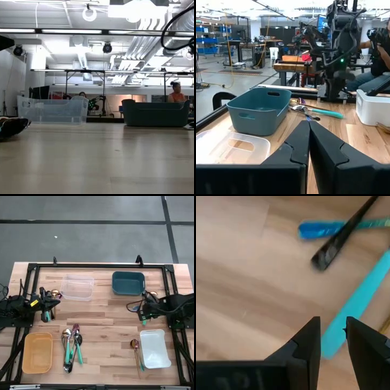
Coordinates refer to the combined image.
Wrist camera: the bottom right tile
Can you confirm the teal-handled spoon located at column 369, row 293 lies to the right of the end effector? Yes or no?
Yes.
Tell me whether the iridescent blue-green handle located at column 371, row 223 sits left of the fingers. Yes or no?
No.
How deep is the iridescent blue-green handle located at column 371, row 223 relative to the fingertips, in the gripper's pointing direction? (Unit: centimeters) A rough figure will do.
7 centimeters from the fingertips.
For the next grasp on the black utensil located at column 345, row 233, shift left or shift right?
I'd say right.
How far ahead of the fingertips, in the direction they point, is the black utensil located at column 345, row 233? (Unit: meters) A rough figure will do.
Looks like 0.07 meters.
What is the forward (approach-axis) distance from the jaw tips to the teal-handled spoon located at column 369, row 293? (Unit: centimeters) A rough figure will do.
5 centimeters along the approach axis.
